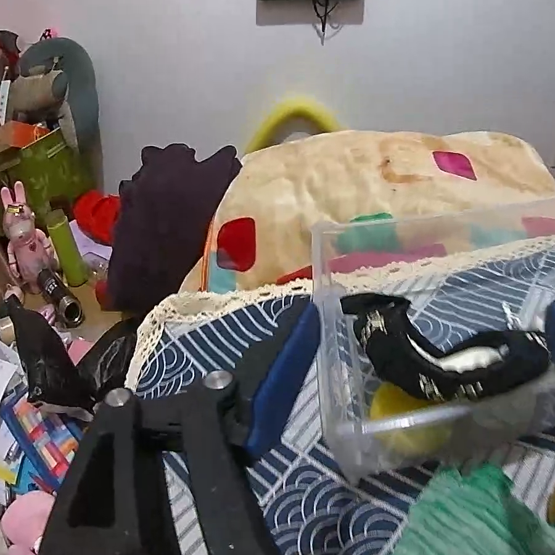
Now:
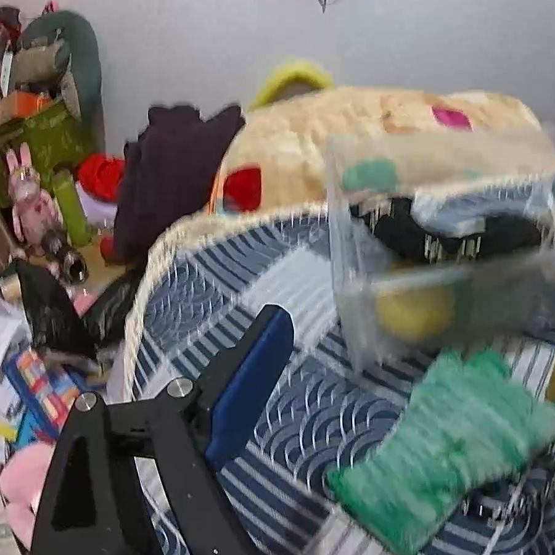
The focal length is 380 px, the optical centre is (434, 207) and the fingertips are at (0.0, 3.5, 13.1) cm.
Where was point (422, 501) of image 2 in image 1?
out of view
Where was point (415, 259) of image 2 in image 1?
[410, 392]
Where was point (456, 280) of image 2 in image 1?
[453, 417]
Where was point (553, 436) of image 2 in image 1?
[552, 553]
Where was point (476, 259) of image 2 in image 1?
[475, 399]
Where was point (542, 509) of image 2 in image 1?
out of view
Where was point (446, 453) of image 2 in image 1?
out of view
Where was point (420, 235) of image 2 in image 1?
[415, 368]
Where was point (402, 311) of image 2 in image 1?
[397, 436]
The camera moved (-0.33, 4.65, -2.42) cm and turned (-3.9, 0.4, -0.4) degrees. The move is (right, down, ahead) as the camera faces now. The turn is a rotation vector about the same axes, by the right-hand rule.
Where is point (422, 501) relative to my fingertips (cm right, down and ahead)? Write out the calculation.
In image 1: out of view, so can't triangulate
Estimated depth ~ 12.5 cm
Right of the camera ~ -0.5 cm
Down from the camera ~ 12.4 cm
From the fingertips = (right, down, depth) - fingertips = (-0.5, 12.4, 12.5) - (0.0, 3.5, 13.1) = (-0.5, 8.9, -0.6) cm
Between the fingers? no
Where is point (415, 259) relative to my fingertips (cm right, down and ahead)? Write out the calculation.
In image 1: (410, 392)
Lens distortion: too large to triangulate
Estimated depth ~ 18.6 cm
Right of the camera = (x - centre x) * depth / focal length = (415 - 434) * 18.6 / 380 = -0.9 cm
Down from the camera = (y - centre y) * depth / focal length = (259 - 207) * 18.6 / 380 = 2.5 cm
From the fingertips = (right, down, depth) - fingertips = (-0.9, 2.5, 18.6) - (0.0, 3.5, 13.1) = (-0.9, -1.0, 5.5) cm
Between the fingers? no
